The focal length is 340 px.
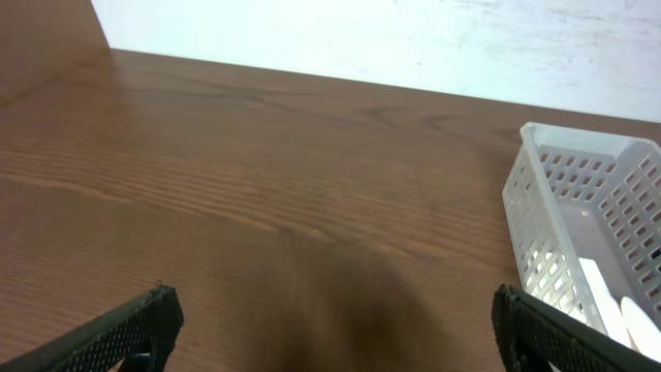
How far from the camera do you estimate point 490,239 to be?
0.351 meters

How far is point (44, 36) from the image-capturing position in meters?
0.535

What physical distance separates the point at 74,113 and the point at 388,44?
0.490m

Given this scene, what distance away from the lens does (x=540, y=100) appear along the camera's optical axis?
558mm

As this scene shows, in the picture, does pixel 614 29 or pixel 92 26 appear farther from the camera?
pixel 92 26

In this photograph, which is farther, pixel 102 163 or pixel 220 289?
pixel 102 163

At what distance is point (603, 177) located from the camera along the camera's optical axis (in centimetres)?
36.1

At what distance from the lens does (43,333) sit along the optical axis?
26.0cm

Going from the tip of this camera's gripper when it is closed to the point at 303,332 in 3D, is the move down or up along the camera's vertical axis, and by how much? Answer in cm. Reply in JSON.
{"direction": "down", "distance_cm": 8.4}

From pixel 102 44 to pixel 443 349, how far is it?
767mm

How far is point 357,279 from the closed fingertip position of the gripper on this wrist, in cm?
22.1

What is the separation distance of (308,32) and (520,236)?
444 mm

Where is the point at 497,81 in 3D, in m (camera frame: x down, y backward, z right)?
(-0.174, -0.550, 0.271)

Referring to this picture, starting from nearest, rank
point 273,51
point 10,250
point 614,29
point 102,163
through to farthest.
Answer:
point 10,250 < point 102,163 < point 614,29 < point 273,51

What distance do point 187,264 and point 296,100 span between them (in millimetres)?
321

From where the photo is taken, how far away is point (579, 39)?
1.576 ft

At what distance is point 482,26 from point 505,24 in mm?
31

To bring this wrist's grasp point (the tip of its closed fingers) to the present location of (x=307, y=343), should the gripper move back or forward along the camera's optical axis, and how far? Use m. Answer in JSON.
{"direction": "forward", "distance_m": 0.169}

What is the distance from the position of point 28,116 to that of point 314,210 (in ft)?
1.469

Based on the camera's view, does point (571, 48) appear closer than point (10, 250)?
No

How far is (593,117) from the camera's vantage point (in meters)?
0.548

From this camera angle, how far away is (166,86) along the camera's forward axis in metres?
0.558

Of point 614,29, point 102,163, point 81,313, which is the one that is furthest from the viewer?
point 614,29

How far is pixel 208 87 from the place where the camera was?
56.2cm

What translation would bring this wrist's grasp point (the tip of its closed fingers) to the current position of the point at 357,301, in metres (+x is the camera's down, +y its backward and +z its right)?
(0.066, -0.198, 0.023)

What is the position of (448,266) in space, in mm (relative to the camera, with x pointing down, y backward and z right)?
(76, -324, 112)

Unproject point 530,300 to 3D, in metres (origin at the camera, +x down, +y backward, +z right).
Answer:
(0.028, -0.082, 0.049)
